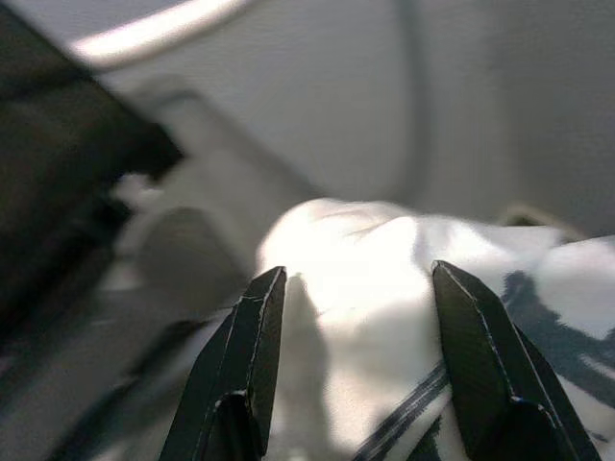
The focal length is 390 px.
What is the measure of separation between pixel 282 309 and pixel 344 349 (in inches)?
0.83

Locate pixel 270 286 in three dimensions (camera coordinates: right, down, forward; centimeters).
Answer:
(-1.1, 1.5, 10.1)

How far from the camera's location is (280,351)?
11.5 centimetres

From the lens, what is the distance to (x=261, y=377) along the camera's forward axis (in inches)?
3.17

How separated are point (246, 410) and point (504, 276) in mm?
81

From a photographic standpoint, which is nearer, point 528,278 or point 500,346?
point 500,346

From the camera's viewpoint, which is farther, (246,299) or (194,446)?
(246,299)

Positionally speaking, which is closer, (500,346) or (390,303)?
(500,346)

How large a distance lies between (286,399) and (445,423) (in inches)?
1.62

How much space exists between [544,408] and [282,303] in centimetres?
6.7

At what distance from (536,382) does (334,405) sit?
48 millimetres

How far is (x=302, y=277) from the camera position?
0.408 ft

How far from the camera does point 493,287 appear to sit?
0.364ft

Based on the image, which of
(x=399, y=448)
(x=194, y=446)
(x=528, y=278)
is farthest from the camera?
(x=528, y=278)

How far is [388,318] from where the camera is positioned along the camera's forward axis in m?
0.103

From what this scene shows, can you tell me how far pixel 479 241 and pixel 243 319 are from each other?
77mm

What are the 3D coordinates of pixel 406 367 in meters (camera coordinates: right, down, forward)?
(0.024, 0.035, 0.099)

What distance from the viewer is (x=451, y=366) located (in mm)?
93

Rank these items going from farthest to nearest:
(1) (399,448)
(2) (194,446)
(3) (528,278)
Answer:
1. (3) (528,278)
2. (1) (399,448)
3. (2) (194,446)

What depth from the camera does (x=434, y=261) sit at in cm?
11.0

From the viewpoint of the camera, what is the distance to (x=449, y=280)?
9.8 cm

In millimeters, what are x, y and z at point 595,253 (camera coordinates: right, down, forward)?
(81, 7, 112)

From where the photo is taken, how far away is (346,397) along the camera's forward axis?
99 mm
